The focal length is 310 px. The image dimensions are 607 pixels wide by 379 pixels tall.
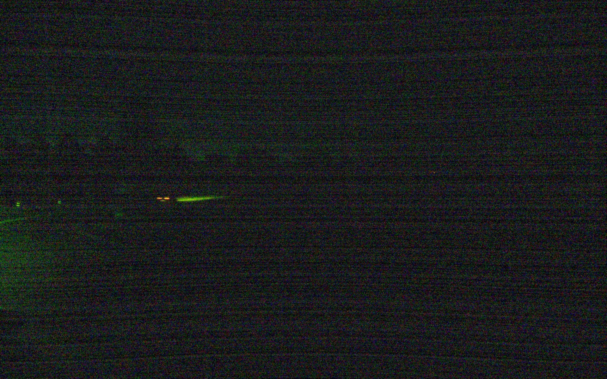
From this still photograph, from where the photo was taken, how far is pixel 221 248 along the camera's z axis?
27.5ft

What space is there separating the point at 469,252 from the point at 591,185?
5140 cm

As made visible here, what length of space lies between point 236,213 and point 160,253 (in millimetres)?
16778

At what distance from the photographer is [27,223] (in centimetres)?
1923

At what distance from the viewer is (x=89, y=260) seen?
7.71 metres

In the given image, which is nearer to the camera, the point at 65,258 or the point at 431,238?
the point at 65,258

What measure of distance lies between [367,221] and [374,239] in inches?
213

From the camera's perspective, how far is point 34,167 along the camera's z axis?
54.5 metres

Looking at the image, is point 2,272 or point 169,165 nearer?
point 2,272

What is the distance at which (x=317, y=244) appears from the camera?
366 inches

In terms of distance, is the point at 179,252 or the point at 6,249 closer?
the point at 179,252

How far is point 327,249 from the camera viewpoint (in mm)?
8136

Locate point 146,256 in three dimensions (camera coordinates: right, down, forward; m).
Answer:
(-4.15, 1.55, 8.16)

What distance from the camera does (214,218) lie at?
1975 cm

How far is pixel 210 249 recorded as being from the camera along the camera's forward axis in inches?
339

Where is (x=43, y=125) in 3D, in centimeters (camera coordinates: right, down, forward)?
(-2274, -583, 2711)

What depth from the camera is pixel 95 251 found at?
29.5 feet

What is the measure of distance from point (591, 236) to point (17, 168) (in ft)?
239

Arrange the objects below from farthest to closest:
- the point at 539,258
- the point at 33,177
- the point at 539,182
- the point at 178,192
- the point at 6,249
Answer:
the point at 178,192, the point at 539,182, the point at 33,177, the point at 6,249, the point at 539,258

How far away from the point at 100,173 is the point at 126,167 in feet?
41.1

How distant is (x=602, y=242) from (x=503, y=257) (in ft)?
15.9

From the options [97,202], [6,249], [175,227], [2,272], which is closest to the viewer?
[2,272]

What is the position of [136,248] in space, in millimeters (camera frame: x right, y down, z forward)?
(-5182, 1578, 9579)
